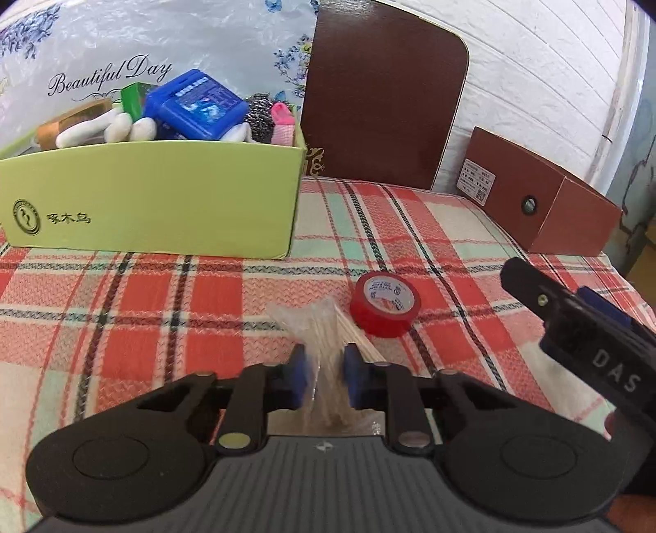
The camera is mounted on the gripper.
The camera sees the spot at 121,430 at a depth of 2.1 inches.
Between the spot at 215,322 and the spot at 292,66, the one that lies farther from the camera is the spot at 292,66.
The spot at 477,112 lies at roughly 15.0 inches from the camera.
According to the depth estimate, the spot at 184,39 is 8.9 inches from the camera.
